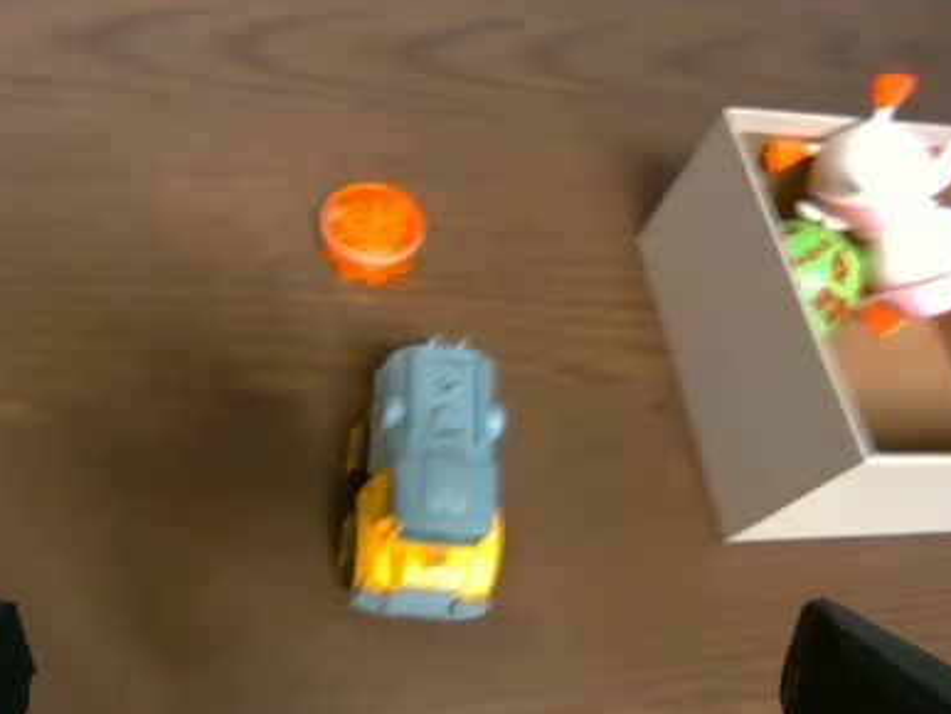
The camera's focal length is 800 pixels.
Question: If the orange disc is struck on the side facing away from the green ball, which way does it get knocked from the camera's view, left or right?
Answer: right

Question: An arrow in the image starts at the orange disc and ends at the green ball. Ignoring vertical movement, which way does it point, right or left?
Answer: right

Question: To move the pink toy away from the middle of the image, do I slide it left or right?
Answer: right

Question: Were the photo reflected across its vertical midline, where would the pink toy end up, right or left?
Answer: left

